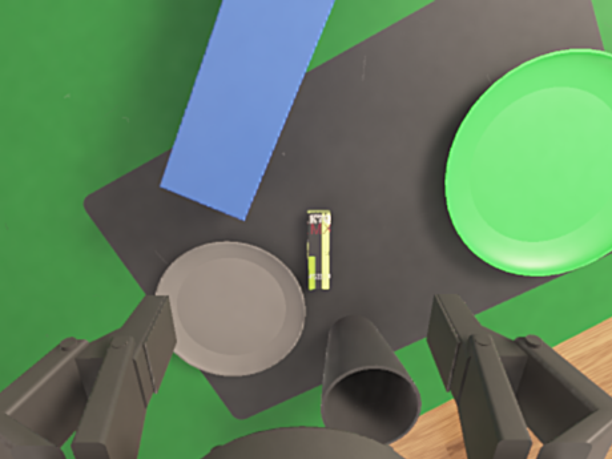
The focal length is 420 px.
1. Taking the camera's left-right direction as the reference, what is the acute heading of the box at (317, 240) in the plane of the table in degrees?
89°
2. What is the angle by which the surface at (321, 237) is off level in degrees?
1°
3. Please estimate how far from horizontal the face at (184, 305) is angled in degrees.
0°
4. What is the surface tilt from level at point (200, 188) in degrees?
0°
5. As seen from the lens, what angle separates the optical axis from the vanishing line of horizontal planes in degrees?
73°
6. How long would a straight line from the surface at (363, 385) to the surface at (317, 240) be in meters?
0.13 metres
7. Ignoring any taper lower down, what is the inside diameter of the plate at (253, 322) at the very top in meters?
0.13 metres
